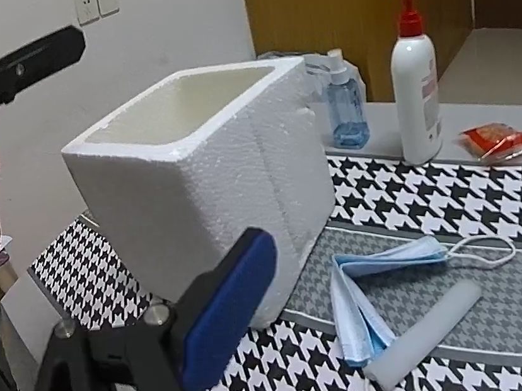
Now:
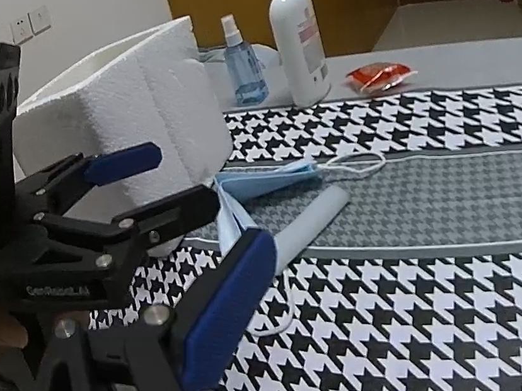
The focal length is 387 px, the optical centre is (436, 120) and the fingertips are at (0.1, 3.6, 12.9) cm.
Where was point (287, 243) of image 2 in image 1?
[417, 342]
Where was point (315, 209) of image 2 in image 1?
[447, 305]
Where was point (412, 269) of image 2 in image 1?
out of view
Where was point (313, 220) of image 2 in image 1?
[444, 317]
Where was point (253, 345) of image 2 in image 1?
out of view
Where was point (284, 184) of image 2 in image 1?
[404, 265]
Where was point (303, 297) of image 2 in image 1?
out of view
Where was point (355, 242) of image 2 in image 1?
[490, 344]
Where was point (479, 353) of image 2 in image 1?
out of view
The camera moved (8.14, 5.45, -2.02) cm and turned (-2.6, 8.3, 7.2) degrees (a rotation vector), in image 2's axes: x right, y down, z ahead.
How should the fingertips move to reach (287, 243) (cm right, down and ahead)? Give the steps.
Same point in image 1: (417, 342)
Lens distortion: too large to triangulate
Depth ≈ 25.6 cm
Right of the camera ≈ -10.8 cm
Down from the camera ≈ 9.0 cm
Offset = (right, down, depth) - fingertips = (-10.8, 9.0, 25.6) - (0.1, 3.6, 12.9) = (-10.9, 5.4, 12.7) cm
Is that point where the fingertips would close? no
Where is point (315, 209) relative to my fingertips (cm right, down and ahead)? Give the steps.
Same point in image 1: (447, 305)
Lens distortion: too large to triangulate
Depth ≈ 28.5 cm
Right of the camera ≈ -9.4 cm
Down from the camera ≈ 7.0 cm
Offset = (right, down, depth) - fingertips = (-9.4, 7.0, 28.5) - (0.1, 3.6, 12.9) = (-9.5, 3.4, 15.6) cm
Is that point where the fingertips would close? no
